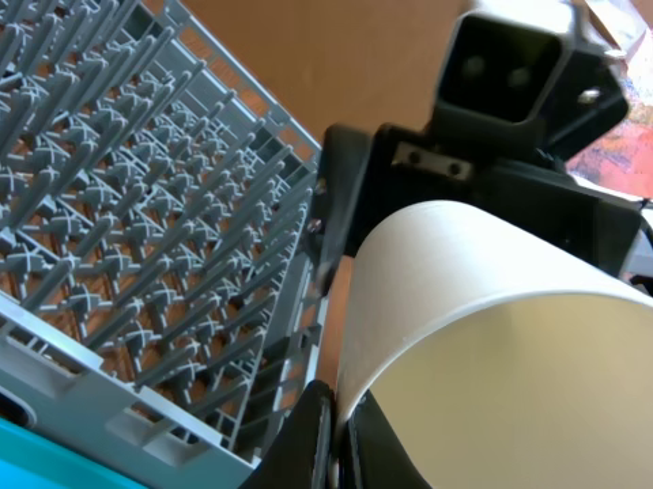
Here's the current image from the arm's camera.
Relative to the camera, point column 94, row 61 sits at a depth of 0.43 meters.
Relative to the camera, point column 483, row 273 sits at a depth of 0.08 meters.
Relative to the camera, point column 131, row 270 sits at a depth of 0.43 meters.
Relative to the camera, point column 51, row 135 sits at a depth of 0.43 meters.
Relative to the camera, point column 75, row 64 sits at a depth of 0.53 meters.
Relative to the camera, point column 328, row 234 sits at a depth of 0.16 meters.
